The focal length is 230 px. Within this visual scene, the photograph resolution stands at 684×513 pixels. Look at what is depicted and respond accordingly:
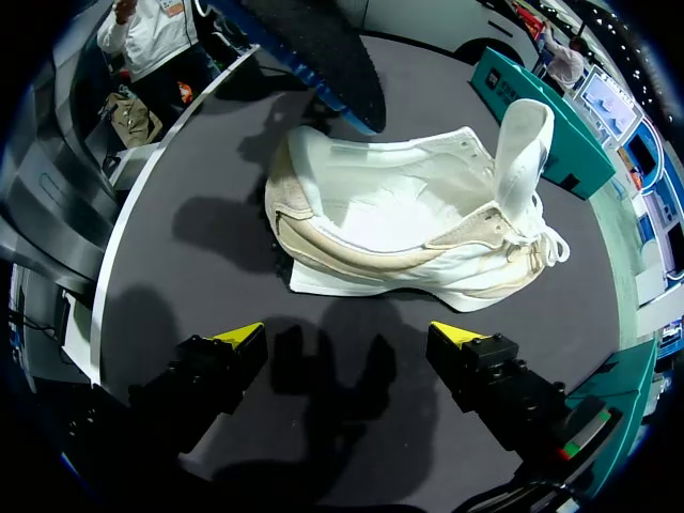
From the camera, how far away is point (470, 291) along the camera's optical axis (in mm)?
159

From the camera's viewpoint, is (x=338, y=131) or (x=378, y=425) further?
(x=338, y=131)

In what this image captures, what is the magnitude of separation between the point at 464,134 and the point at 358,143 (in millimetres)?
69

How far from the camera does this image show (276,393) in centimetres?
14.9

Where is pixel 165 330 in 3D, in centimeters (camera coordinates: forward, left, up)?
(15.4, 17.4, -8.1)

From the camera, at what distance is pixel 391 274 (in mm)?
132

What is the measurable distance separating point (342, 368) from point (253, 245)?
0.13 metres

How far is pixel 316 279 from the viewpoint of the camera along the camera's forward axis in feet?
0.56

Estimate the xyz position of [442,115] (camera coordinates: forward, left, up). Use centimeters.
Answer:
(32.9, -17.1, 23.1)

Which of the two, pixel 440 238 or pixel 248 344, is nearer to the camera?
pixel 248 344

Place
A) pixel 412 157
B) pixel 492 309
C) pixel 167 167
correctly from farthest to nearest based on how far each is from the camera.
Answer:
pixel 167 167 → pixel 492 309 → pixel 412 157

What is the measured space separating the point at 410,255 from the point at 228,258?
0.16m

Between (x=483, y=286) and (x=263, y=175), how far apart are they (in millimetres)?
243

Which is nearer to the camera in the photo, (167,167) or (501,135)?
(501,135)

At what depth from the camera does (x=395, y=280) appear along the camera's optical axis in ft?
0.48

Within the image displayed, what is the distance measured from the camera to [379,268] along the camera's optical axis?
0.404 ft

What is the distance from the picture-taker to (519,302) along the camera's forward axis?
0.20 m

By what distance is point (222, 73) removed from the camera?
0.37 metres

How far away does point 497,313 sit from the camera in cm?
19.3

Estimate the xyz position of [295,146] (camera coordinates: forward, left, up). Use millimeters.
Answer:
(94, 23, 45)

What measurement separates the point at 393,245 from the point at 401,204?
0.07 metres

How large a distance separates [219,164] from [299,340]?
22.5 cm

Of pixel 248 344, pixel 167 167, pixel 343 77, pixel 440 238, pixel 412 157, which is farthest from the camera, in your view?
pixel 167 167
